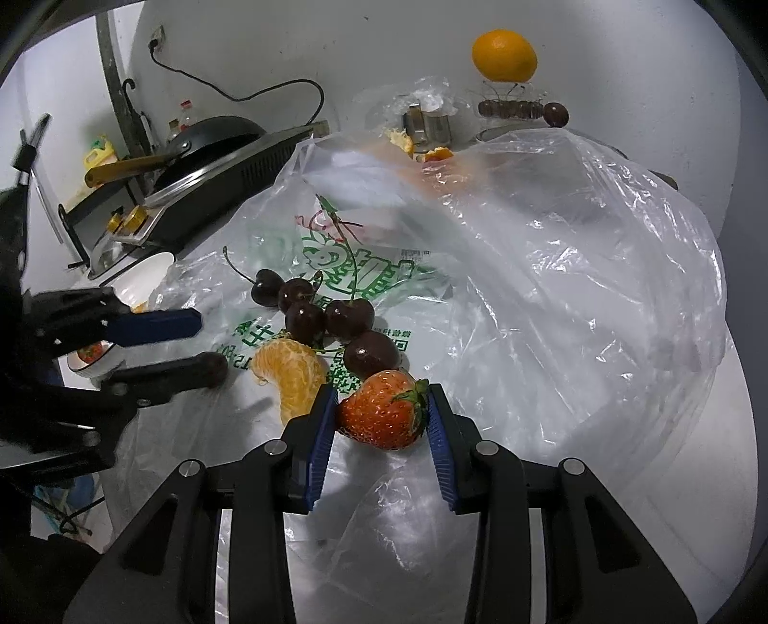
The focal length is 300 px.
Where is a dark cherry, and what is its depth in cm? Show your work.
Location: (372, 354)
Endpoints: (343, 362), (395, 345)
Apparent size = sqrt((395 - 343)^2 + (362 - 345)^2) = 55 px
Real size: about 2.8 cm
Distance from the camera = focal length * real size / apparent size = 300 * 2.8 / 55 = 15.3 cm
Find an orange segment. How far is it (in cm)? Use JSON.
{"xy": [286, 363], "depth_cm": 14.8}
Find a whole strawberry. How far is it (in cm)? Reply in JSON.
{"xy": [385, 414], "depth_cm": 10.1}
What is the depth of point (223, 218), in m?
0.41
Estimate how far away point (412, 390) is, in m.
0.11
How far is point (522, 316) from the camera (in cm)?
15.5
